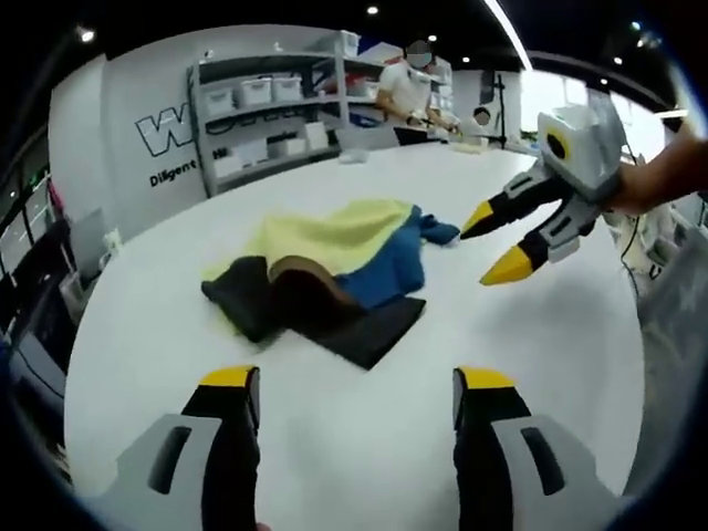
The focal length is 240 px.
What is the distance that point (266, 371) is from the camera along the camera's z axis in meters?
0.169

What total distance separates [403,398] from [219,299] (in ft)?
0.624

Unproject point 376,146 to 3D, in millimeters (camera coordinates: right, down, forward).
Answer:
(120, -778, 1403)

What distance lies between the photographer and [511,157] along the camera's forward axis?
1119 millimetres

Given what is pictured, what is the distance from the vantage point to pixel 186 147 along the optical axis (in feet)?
5.449

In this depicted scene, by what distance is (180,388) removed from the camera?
14.6 centimetres

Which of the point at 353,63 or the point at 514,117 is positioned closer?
the point at 353,63

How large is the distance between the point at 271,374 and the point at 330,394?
53 mm

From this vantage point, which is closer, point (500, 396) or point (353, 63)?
point (500, 396)

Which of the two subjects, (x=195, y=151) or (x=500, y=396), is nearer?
(x=500, y=396)

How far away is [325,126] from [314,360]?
3.097 m

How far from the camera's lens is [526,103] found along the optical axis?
3067 mm

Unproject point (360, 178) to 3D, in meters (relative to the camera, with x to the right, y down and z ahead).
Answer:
(0.005, -0.258, 0.671)

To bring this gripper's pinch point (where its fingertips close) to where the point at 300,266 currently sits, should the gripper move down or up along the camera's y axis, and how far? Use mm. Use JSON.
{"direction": "up", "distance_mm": 50}

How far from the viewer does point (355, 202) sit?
1.164 ft

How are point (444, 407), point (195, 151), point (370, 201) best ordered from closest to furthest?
point (444, 407)
point (370, 201)
point (195, 151)

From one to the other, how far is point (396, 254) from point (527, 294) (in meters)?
0.160

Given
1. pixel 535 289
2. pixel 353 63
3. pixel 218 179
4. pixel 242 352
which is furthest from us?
pixel 353 63

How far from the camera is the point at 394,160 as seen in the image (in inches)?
35.96

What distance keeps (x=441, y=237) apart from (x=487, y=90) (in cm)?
207.4

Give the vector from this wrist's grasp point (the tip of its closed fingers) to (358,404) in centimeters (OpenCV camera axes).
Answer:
(0.3, 4.6, 1.9)

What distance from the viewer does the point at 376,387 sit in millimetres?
153

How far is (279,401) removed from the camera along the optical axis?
147 millimetres

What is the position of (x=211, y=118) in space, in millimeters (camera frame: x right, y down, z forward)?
(-1158, -1156, 1320)

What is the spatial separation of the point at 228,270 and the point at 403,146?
1492mm

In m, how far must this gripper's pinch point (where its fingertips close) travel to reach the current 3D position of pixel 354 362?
0.055

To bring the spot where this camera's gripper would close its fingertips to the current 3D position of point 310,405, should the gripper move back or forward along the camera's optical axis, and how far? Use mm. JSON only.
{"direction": "forward", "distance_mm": 20}
